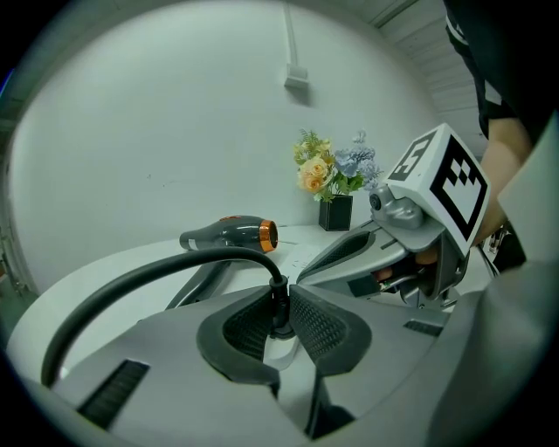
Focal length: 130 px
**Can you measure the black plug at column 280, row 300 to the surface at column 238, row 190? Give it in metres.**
Roughly 0.405m.

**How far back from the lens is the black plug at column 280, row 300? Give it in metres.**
The black plug at column 280, row 300 sits about 0.101m away.

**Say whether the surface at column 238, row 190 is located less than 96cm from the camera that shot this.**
yes

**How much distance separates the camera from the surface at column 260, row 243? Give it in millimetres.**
Approximately 214mm.

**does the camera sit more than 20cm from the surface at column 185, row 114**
yes

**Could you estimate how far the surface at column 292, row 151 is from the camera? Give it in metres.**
Estimated at 0.448m.

